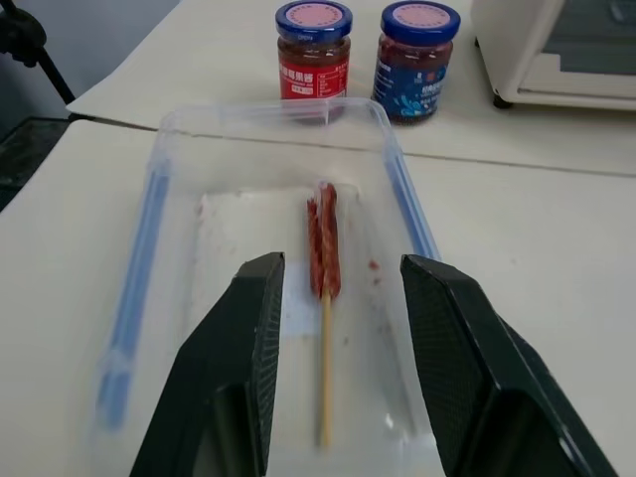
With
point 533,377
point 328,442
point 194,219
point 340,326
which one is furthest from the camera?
point 194,219

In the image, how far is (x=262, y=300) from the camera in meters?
0.073

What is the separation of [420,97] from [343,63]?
0.067 meters

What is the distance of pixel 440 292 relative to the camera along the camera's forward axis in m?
0.075

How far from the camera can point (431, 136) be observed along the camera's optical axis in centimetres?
31.4

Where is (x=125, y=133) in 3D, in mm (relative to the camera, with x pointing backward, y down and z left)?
(-327, -91, 158)

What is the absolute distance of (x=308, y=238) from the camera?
0.257m

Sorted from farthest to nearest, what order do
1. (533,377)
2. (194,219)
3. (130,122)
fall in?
1. (130,122)
2. (194,219)
3. (533,377)

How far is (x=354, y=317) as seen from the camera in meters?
0.218

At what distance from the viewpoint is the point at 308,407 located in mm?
187

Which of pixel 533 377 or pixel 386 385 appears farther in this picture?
pixel 386 385

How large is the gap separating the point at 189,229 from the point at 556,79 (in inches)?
11.49

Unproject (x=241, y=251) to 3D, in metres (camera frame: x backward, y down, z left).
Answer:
(-0.252, 0.007, 0.047)

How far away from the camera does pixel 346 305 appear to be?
22.3 cm

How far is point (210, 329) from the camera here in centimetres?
6.8

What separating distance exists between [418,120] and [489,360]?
0.296 m

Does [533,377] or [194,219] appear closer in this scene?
[533,377]

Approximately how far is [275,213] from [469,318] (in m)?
0.216

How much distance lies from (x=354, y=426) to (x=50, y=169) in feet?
0.958

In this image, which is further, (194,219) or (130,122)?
(130,122)

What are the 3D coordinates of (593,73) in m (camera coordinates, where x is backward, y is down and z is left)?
(-0.282, -0.124, -0.205)

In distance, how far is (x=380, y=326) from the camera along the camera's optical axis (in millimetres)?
214
